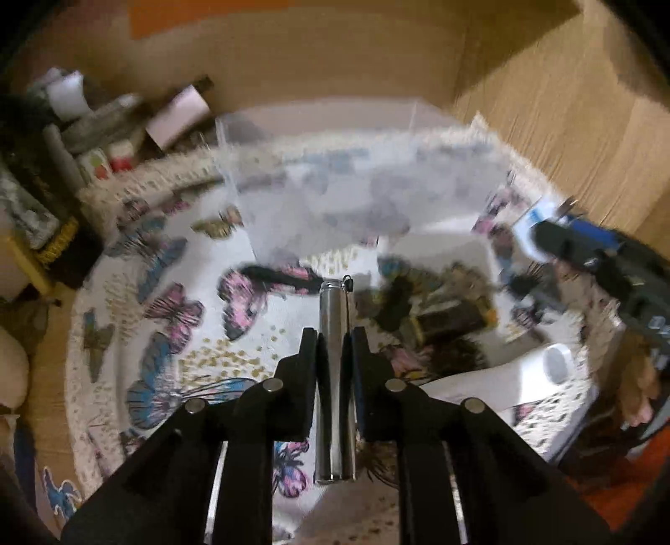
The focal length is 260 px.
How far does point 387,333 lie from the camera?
167mm

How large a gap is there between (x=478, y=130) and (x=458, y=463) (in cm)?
46.5

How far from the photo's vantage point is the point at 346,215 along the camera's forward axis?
0.20 meters

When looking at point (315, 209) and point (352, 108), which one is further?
point (352, 108)

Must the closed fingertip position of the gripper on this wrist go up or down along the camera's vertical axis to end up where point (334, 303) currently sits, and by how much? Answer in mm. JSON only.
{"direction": "up", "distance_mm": 19}

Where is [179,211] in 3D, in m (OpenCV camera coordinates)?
(-0.156, -0.060, 0.219)

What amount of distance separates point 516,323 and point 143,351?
0.949 feet

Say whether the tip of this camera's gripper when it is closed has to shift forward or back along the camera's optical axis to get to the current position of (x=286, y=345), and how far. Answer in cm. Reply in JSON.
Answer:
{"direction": "forward", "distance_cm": 2.7}

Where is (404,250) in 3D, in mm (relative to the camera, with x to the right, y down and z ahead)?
(58, -18, 212)

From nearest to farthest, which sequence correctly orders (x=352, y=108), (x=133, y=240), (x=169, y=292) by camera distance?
1. (x=169, y=292)
2. (x=133, y=240)
3. (x=352, y=108)

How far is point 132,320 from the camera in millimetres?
151

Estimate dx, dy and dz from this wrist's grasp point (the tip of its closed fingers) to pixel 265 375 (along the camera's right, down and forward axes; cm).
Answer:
(-4.2, 2.9, 1.4)

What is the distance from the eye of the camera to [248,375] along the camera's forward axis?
14.3cm

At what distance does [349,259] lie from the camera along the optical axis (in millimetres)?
201

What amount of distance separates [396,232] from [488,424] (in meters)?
0.19

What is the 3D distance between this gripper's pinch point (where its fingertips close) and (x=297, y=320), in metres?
0.04

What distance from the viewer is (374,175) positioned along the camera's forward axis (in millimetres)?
186

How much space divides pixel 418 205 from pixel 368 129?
6.69 inches

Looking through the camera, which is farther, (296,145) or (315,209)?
(296,145)

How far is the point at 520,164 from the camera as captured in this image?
0.976ft

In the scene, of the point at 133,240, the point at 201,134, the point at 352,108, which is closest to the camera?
the point at 133,240

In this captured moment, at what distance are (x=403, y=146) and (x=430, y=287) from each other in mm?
238

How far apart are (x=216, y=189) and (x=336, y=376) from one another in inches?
9.11

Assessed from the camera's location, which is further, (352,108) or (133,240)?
(352,108)

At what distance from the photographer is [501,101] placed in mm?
285

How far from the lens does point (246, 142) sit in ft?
0.81

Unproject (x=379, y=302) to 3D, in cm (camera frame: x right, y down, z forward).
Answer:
(3.1, 2.2, 18.1)
